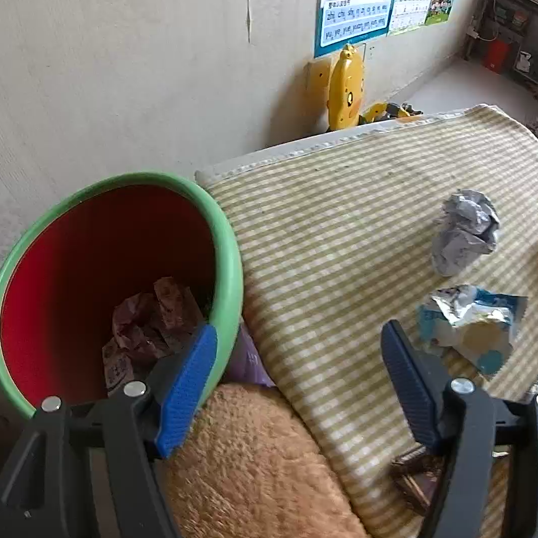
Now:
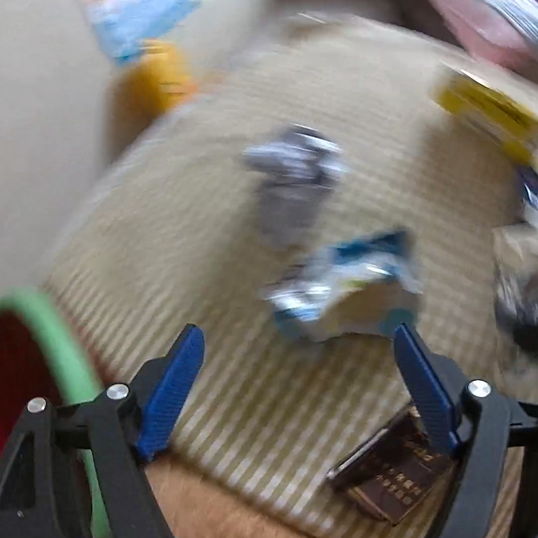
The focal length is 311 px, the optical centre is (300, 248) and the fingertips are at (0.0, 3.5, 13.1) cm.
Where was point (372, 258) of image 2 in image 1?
[498, 307]
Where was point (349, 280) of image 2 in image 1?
[481, 313]
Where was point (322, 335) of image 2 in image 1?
[449, 342]
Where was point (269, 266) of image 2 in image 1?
[423, 281]
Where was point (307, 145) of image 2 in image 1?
[487, 212]
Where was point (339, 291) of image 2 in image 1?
[472, 317]
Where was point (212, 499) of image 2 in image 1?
[296, 435]
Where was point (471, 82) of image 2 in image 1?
out of view
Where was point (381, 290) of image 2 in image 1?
[497, 331]
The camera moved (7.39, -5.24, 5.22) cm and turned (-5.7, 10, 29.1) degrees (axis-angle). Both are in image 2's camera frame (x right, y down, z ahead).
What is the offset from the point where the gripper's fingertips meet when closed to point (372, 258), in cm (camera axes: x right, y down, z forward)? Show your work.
Match in image 1: (498, 307)
Lens distortion: too large to triangulate
Estimated depth: about 17.3 cm
Right of the camera = (x - centre x) * depth / focal length = (372 - 300) * 17.3 / 311 = 4.0 cm
Down from the camera = (y - centre y) * depth / focal length = (258 - 248) * 17.3 / 311 = 0.6 cm
Offset = (right, down, depth) - fingertips = (4.0, 0.6, 17.3) - (0.0, 3.5, 13.1) = (4.0, -2.9, 4.2) cm
If I closed now, would that point be between the fingertips? no
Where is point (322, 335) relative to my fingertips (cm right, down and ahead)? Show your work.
Match in image 1: (449, 342)
Lens distortion: large, but it mostly cancels out here
Without the rotation = (449, 342) rotated by (5.7, -10, -29.1) degrees = (404, 241)
Shift in y = 241 - 335 = -94 px
Pixels from centre = 241 - 248 = -7 px
Depth = (focal length * move down - pixels from centre * move ahead) / shift = (311 * (-5.24) - (-7) * 5.22) / (-94) = (-1629.64 - (-36.54)) / (-94) = -1593.1 / (-94) = 16.9 cm
Right of the camera: about 1.2 cm
Down from the camera: about 4.9 cm
Offset = (right, down, depth) - fingertips = (1.2, 4.9, 16.9) - (0.0, 3.5, 13.1) = (1.2, 1.4, 3.8) cm
If I closed now, would that point be between the fingertips? no
